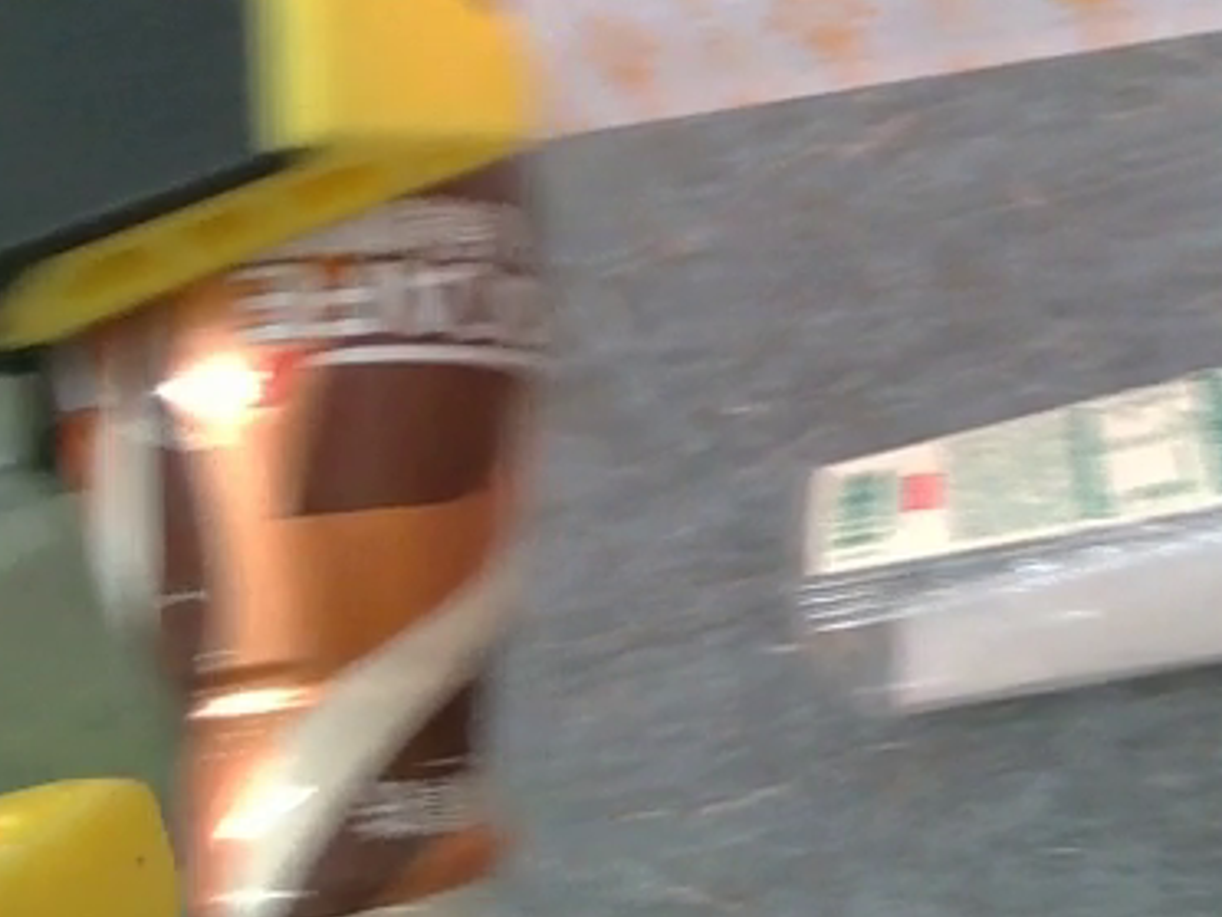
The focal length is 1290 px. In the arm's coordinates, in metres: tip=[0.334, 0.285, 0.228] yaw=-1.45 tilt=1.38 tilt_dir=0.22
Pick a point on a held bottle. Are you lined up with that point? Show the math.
Held bottle: pixel (336, 573)
Where the gripper would land if it went straight down: below the picture
Error right in the picture ≈ -0.057 m
Error up in the picture ≈ 0.047 m
Picture right, in the arm's axes = (cos(yaw), sin(yaw)) = (cos(-1.45), sin(-1.45)) = (0.121, -0.993)
Picture up, in the arm's axes = (-sin(yaw), cos(yaw)) = (0.993, 0.121)
Move = error right × picture right + error up × picture up = -0.057 × (0.121, -0.993) + 0.047 × (0.993, 0.121) = (0.040, 0.062) m
Target = tip + move = (0.334, 0.285) + (0.040, 0.062) = (0.374, 0.347) m
Distance to move = √(0.040² + 0.062²) = 0.074 m
Lined up (within 0.02 m)? 0.074 ≥ 0.02, so no
